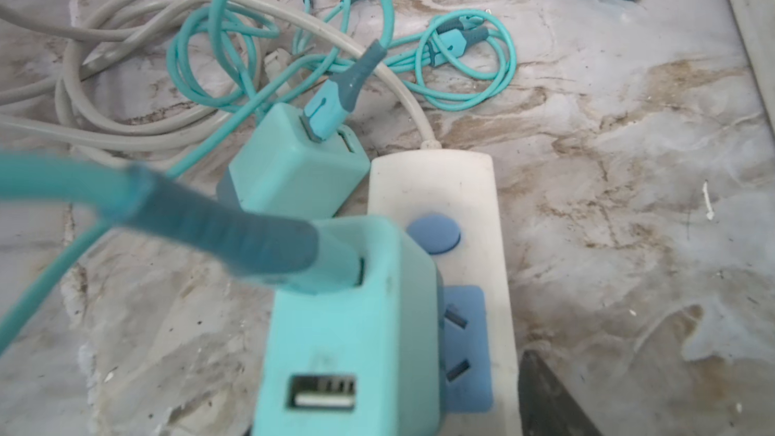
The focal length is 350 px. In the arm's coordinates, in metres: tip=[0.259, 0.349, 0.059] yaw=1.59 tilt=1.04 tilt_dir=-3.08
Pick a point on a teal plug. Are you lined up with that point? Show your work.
Teal plug: at (357, 374)
Going straight down, the gripper lands at: (423, 370)
Gap right in the picture ≈ -0.008 m
Gap up in the picture ≈ -0.005 m
Picture right, in the arm's axes = (cos(yaw), sin(yaw)) = (cos(1.59), sin(1.59)) = (-0.019, 1.000)
Picture up, in the arm's axes = (-sin(yaw), cos(yaw)) = (-1.000, -0.019)
Move = gap right * picture right + gap up * picture up = -0.008 * (-0.019, 1.000) + (-0.005) * (-1.000, -0.019) = (0.005, -0.008) m
Goal = tip + move = (0.259, 0.349) + (0.005, -0.008) = (0.264, 0.341) m
Length of the move = sqrt(0.005^2 + (-0.008)^2) = 0.009 m
Lined up (within 0.02 m)? 0.009 < 0.02, so yes
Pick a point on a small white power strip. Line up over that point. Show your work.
Small white power strip: at (437, 184)
Going straight down, the gripper lands at: (423, 370)
Gap right in the picture ≈ 0.004 m
Gap up in the picture ≈ 0.061 m
Picture right, in the arm's axes = (cos(yaw), sin(yaw)) = (cos(1.59), sin(1.59)) = (-0.019, 1.000)
Picture up, in the arm's axes = (-sin(yaw), cos(yaw)) = (-1.000, -0.019)
Move = gap right * picture right + gap up * picture up = 0.004 * (-0.019, 1.000) + 0.061 * (-1.000, -0.019) = (-0.061, 0.003) m
Goal = tip + move = (0.259, 0.349) + (-0.061, 0.003) = (0.198, 0.352) m
Length of the move = sqrt((-0.061)^2 + 0.003^2) = 0.061 m
Lined up already (within 0.02 m)? 0.061 >= 0.02, so no
